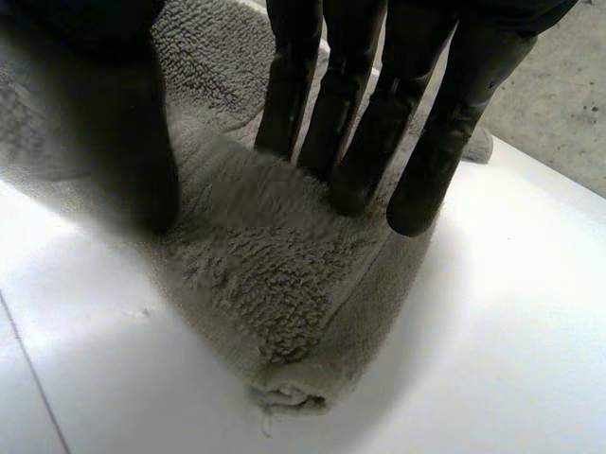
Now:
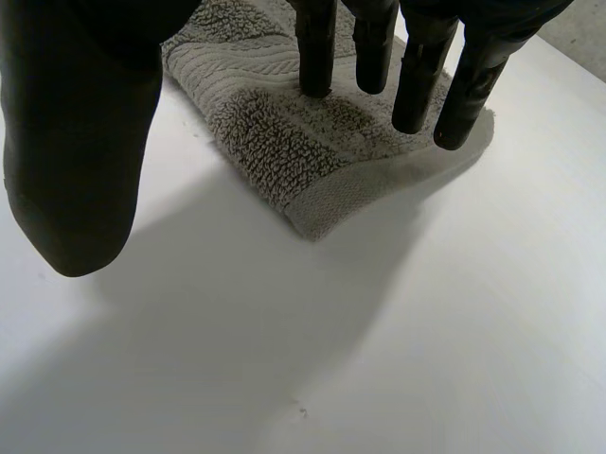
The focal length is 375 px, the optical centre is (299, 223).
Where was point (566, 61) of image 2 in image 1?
out of view
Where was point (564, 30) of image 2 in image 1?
out of view
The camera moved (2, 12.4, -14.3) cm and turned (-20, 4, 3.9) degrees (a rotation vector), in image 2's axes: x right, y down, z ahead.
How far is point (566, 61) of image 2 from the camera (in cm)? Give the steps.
In image 1: out of view, so can't triangulate
Depth ~ 52.0 cm
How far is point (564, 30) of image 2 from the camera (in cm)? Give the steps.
In image 1: out of view, so can't triangulate
Depth ~ 52.8 cm
